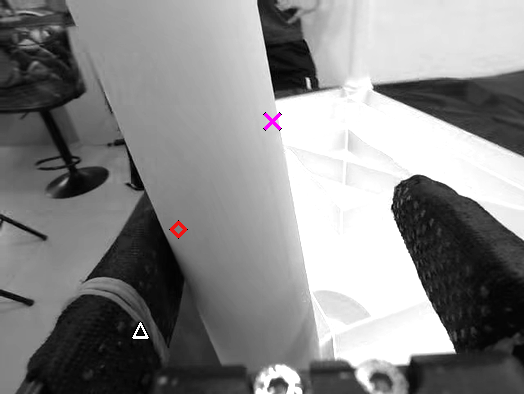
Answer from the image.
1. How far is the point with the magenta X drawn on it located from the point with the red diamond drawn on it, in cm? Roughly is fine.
About 3 cm apart.
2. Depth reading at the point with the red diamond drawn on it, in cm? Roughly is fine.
I'd say 7 cm.
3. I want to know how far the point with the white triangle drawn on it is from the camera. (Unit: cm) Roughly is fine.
6 cm, roughly.
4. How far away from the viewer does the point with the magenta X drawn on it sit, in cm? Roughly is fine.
Roughly 7 cm from the viewpoint.
